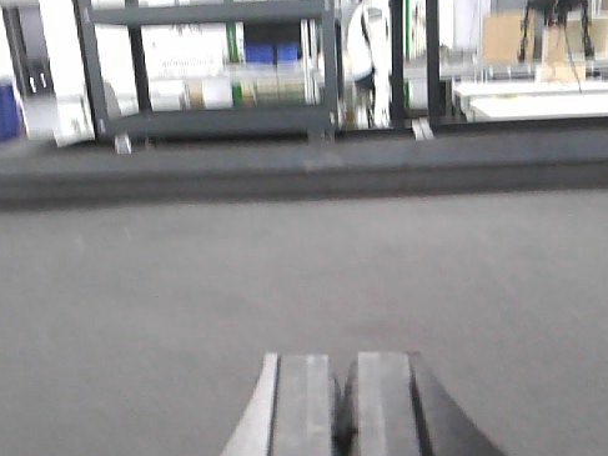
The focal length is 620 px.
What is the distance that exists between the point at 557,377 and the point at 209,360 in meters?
0.264

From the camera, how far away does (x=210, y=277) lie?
2.179 feet

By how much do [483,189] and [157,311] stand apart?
21.72 inches

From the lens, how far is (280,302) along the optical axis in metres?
0.598

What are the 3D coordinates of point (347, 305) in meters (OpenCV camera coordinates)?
(0.041, 0.073, 0.580)

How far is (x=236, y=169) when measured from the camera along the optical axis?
0.967 meters

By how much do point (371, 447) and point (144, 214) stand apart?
2.886 feet

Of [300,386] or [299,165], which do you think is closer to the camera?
[300,386]

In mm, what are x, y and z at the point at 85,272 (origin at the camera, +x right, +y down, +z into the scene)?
(-247, 51, 719)

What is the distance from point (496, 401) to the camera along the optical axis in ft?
1.370

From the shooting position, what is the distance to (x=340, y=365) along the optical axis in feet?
1.568

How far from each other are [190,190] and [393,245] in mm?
387

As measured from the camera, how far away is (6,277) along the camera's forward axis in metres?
0.725

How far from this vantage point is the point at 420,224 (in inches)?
31.32

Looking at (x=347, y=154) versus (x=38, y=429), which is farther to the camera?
(x=347, y=154)

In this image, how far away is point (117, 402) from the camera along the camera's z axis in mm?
449

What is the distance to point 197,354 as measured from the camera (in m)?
0.509

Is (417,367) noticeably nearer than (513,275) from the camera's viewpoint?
Yes

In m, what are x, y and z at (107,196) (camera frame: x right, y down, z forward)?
(-0.306, -0.049, 0.989)

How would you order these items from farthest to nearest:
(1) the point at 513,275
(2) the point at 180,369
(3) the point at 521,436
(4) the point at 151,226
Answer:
(4) the point at 151,226
(1) the point at 513,275
(2) the point at 180,369
(3) the point at 521,436

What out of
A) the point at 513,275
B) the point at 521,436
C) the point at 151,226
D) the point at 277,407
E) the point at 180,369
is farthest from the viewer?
the point at 151,226

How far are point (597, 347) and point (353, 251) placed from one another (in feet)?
1.000

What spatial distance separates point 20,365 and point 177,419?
0.168 m
